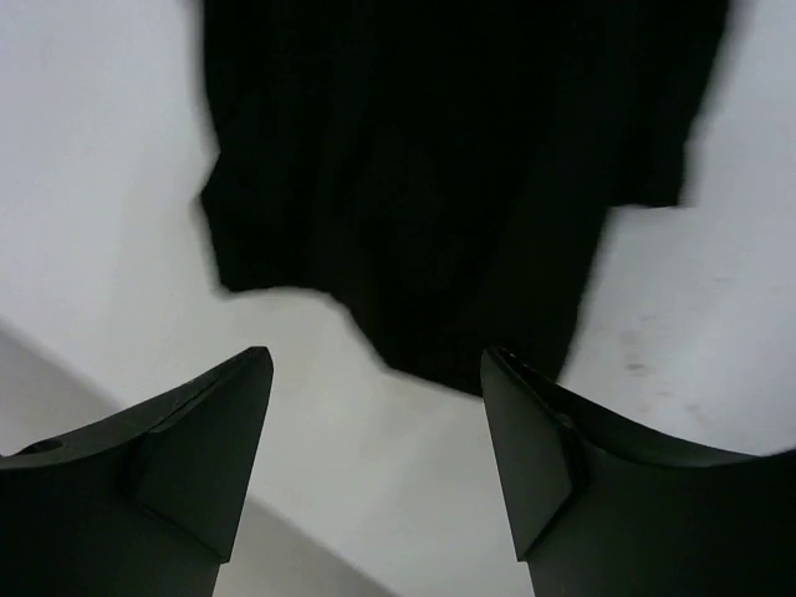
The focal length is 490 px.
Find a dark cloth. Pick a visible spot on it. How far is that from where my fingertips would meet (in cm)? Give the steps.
Where the fingertips would meet: at (373, 359), depth ≈ 14.9 cm
Dark cloth: at (427, 158), depth ≈ 20.7 cm
Ahead = object depth - fingertip depth = 20.7 - 14.9 = 5.8 cm
Right of the fingertips ≈ 2.1 cm
Down from the fingertips ≈ -7.9 cm
Straight-line distance = √(ahead² + right² + down²) = √(5.8² + 2.1² + (-7.9)²) = 10.0 cm
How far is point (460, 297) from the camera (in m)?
0.232
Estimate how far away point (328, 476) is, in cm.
34.2
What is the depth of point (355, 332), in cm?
27.3
